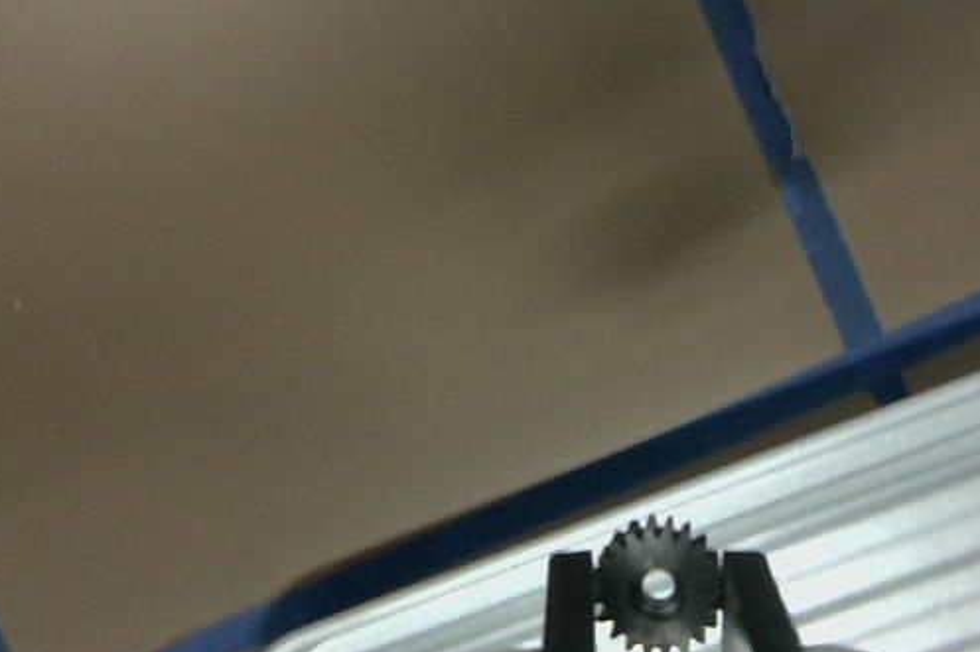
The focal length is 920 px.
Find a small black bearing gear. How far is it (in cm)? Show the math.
Position in the image: (657, 576)
Edge pixels: (600, 595), (718, 578)
Apparent size = sqrt((718 - 600)**2 + (595 - 578)**2) = 119 px
Real size ~ 1.9 cm
Depth = focal length * real size / apparent size = 920 * 1.9 / 119 = 14.7 cm
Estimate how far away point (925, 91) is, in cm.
23.3
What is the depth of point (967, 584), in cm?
23.8
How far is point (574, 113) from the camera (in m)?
0.240
